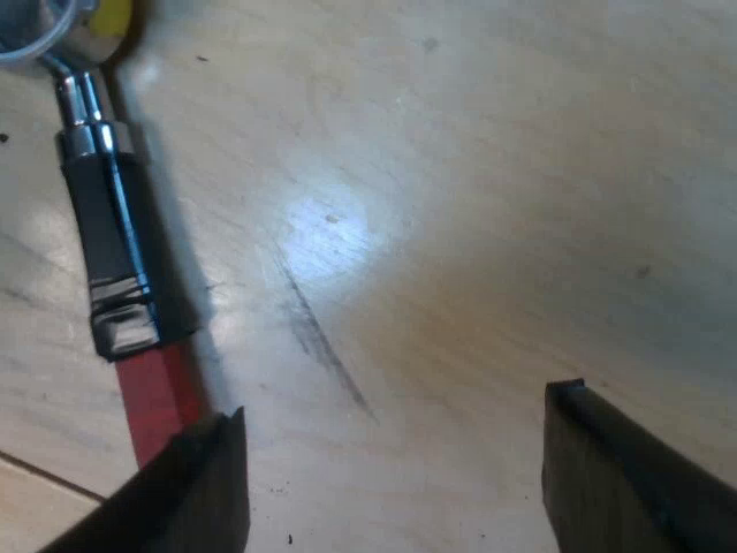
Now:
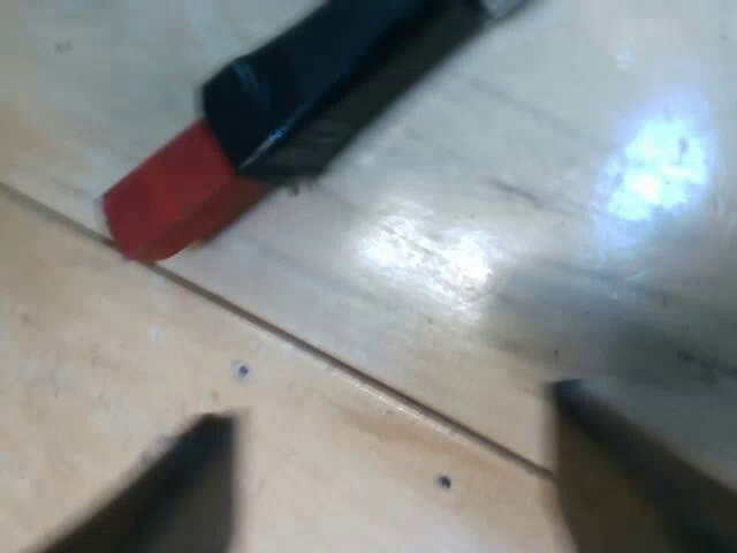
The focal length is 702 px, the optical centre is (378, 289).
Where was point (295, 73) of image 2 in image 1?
out of view
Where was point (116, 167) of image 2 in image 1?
out of view
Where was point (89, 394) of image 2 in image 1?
out of view
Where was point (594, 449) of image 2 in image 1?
on the gripper
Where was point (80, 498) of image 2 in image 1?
out of view
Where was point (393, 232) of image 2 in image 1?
out of view
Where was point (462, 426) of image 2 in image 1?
out of view
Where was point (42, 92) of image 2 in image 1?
out of view
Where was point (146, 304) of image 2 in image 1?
out of view
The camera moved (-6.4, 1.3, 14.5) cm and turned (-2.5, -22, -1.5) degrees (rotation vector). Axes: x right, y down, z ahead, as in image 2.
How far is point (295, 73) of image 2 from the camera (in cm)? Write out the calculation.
Match in image 1: out of view, so can't triangulate
Depth by eye ≈ 15.7 cm
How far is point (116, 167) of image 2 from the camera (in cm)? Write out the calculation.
Match in image 1: out of view, so can't triangulate
Depth by eye ≈ 22.0 cm
